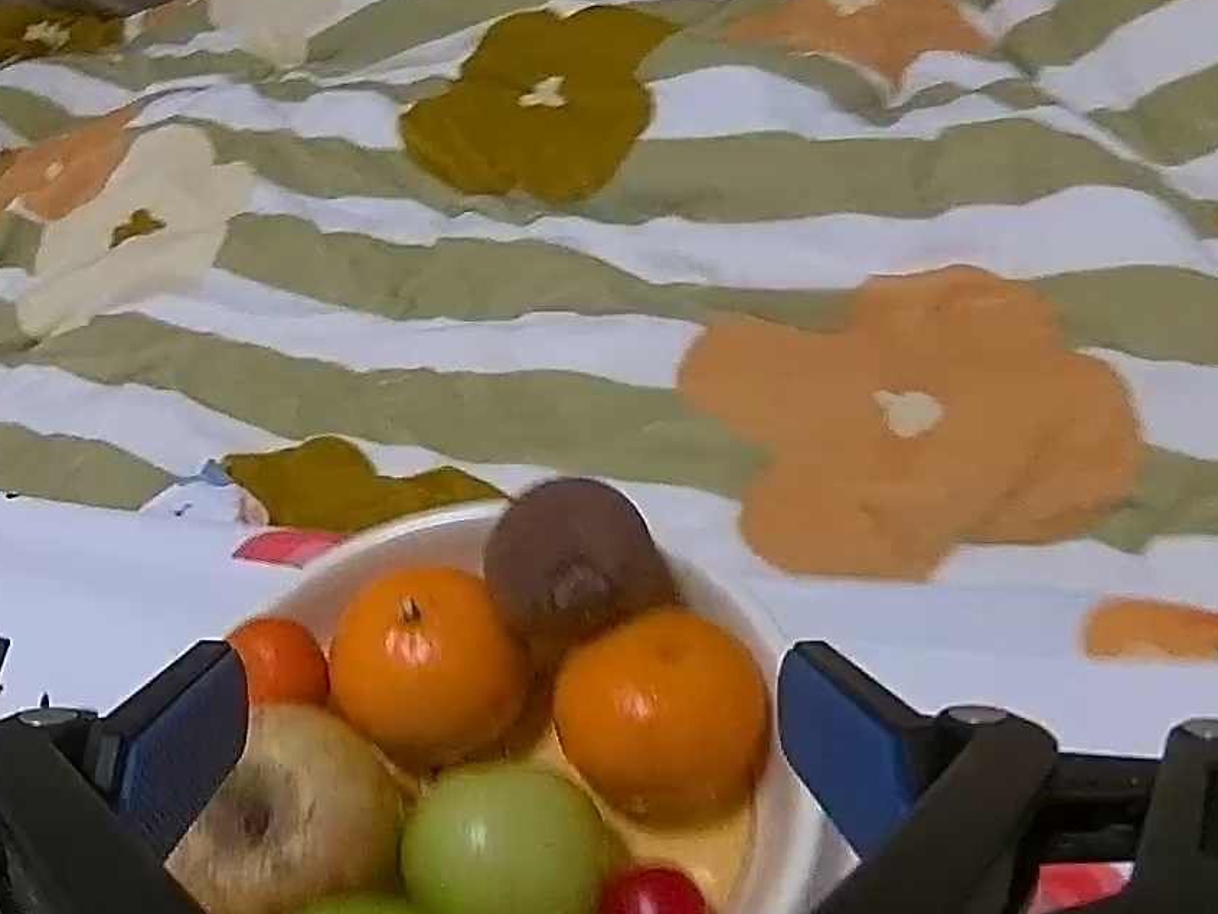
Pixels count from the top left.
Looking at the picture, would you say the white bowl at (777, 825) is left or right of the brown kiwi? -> right
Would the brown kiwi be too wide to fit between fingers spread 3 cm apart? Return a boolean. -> true
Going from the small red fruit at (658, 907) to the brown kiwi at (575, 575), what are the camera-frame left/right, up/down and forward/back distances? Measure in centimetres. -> left by 2.0, up by 8.1 and forward by 3.6
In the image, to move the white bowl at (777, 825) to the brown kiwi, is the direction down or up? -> up
